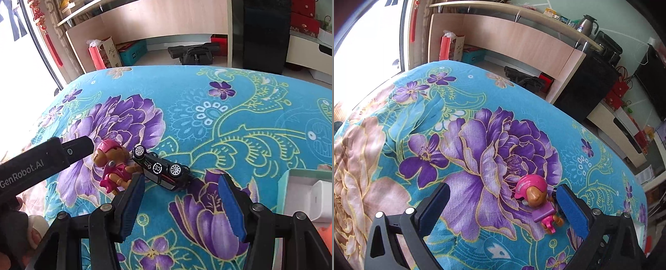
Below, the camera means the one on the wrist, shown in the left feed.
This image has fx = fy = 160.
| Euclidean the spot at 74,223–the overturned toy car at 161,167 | 3.8 inches |
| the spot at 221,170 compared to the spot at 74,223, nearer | the spot at 74,223 |
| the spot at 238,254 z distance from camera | 4.0 inches |
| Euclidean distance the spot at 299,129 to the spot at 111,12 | 65.2 inches |
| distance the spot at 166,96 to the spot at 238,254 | 9.4 inches |
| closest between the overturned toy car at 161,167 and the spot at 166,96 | the overturned toy car at 161,167 |
